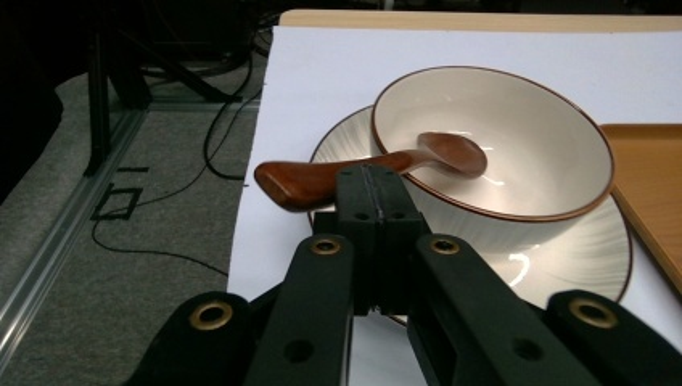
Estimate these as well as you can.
Distance from camera: which is greater, the spoon at (451, 153) or the spot at (251, 69)?
Answer:
The spot at (251, 69).
What's the distance to the spot at (353, 219) from the camera position (inches)?
Answer:
3.3 inches.
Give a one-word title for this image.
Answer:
Tableware
Does the bowl at (521, 161) lie beyond 4 inches of the camera?
Answer:
Yes.
Give me the depth of the spot at (615, 317). (in inches)
Answer:
2.3 inches.
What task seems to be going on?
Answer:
Moving a spoon at a bowl
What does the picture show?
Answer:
A black gripper holds a brown spoon over a white bowl that sits on a plate, on a white-covered table beside a wooden tray.
